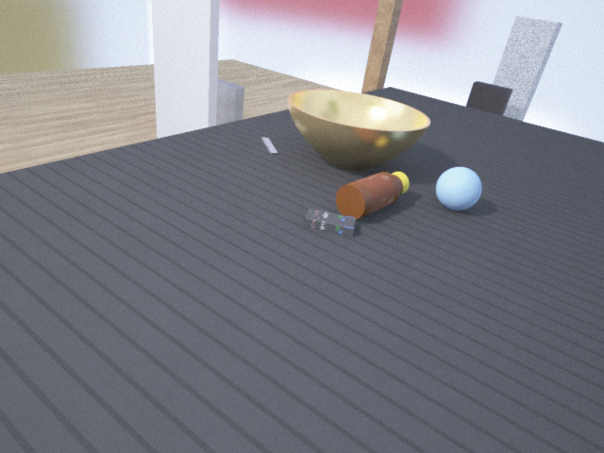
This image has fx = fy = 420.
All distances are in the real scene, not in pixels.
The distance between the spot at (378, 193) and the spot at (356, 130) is 9.7cm.
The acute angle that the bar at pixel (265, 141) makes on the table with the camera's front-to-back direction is 21 degrees.
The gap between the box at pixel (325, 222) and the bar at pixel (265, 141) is 19.0cm.
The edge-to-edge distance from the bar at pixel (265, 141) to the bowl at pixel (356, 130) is 4.6cm.
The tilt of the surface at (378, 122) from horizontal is 54 degrees.
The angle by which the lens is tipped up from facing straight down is 60 degrees.
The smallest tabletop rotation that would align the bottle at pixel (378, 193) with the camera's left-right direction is 46 degrees.
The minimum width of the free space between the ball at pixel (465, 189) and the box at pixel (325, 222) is 13.7cm.
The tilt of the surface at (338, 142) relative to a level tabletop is 59 degrees.
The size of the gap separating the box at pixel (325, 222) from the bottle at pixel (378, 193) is 0.7cm.
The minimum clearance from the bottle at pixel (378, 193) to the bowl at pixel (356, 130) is 3.1cm.
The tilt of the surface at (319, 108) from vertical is 31 degrees.
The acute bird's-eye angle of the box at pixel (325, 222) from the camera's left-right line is 11 degrees.
